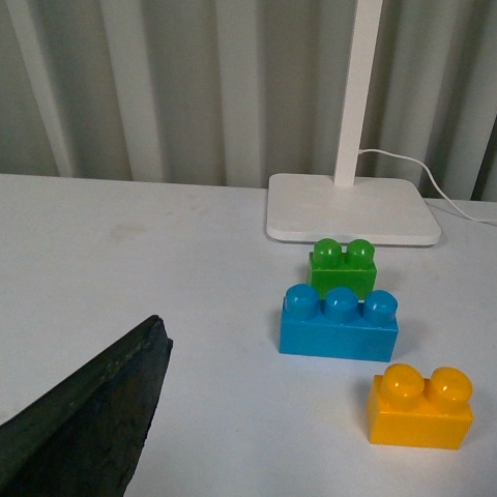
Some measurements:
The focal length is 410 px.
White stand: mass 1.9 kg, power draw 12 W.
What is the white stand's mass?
1.9 kg
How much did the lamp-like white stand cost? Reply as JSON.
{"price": null, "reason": "The price can't be told from the photo."}
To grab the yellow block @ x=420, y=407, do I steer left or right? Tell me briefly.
The yellow block @ x=420, y=407? right.
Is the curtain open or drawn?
The curtain is drawn across the background.
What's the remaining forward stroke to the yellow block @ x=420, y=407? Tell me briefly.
Looks like 10 centimetres.
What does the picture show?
Green, blue and yellow-orange toy blocks sit on a white table near a white stand, with a grey curtain behind and a dark gripper finger at the lower left.
